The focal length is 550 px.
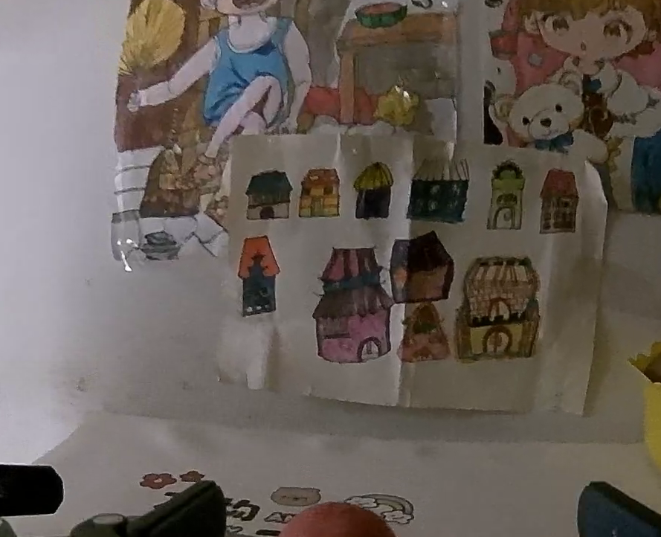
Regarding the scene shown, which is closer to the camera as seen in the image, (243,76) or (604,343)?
(604,343)

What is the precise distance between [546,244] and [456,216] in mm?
91

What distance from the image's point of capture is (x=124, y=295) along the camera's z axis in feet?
1.95

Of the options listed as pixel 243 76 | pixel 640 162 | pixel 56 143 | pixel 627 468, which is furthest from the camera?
pixel 56 143

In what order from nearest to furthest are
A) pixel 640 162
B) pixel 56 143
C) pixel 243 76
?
pixel 640 162, pixel 243 76, pixel 56 143

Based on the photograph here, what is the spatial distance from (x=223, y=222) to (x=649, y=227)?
16.97 inches

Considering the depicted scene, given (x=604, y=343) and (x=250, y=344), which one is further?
(x=250, y=344)

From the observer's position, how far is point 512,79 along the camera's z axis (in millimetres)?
499

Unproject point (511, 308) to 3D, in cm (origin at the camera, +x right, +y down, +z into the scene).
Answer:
(17.3, 3.6, 50.3)

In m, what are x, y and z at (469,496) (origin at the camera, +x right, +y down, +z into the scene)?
(0.107, 0.177, 0.393)

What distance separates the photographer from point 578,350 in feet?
1.61

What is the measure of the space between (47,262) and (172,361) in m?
0.21

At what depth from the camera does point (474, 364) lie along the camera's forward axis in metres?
0.51

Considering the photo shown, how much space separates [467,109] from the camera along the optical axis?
1.672 feet

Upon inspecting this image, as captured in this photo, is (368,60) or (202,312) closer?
(368,60)

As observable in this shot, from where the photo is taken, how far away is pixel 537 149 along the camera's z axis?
1.617 feet

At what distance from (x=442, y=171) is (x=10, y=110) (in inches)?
22.19

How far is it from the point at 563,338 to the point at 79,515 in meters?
0.46

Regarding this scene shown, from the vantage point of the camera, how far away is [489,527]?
0.34 meters

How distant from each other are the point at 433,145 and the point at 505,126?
0.07m

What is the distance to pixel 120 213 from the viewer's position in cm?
59.0

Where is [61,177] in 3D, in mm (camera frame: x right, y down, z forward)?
(-328, -120, 608)

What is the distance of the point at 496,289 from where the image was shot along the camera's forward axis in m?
0.51
